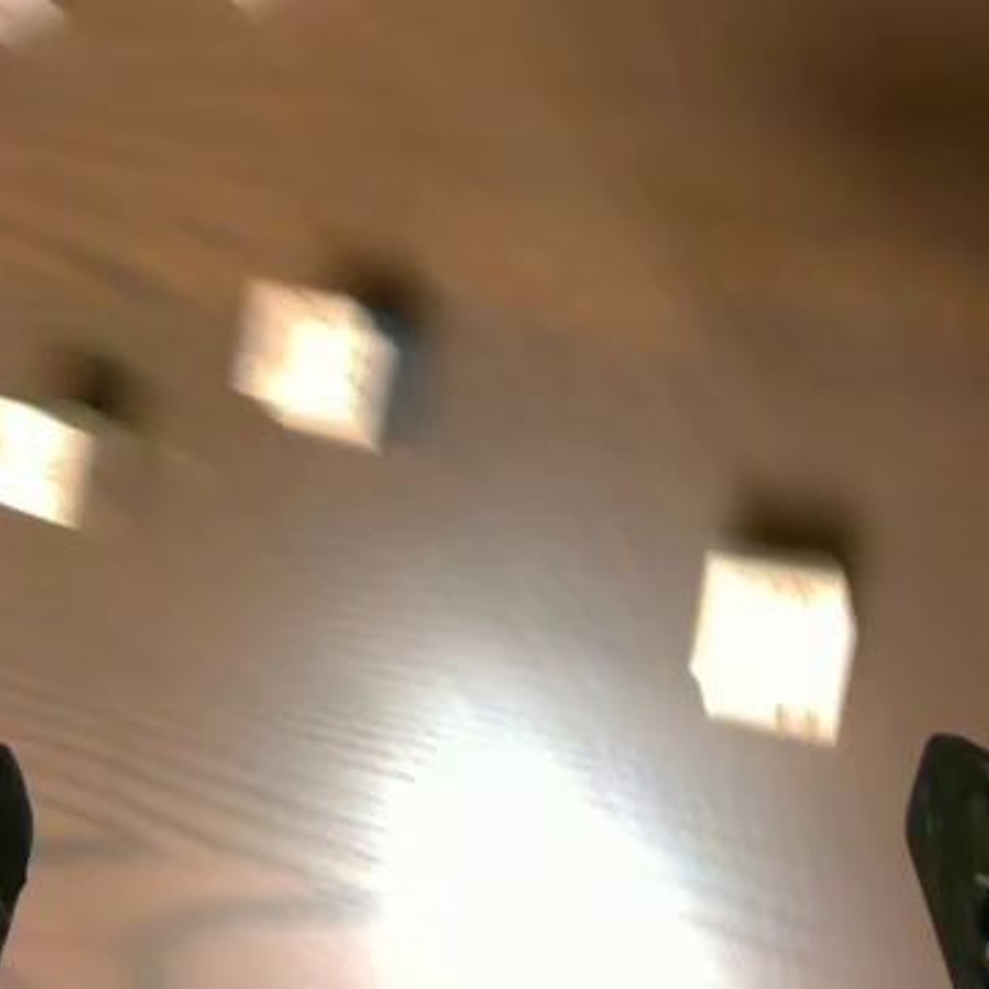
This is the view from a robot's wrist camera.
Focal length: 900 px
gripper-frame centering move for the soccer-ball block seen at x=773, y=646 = Right by 7.2 cm; down by 4.5 cm.
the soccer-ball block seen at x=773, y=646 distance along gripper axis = 9.7 cm.
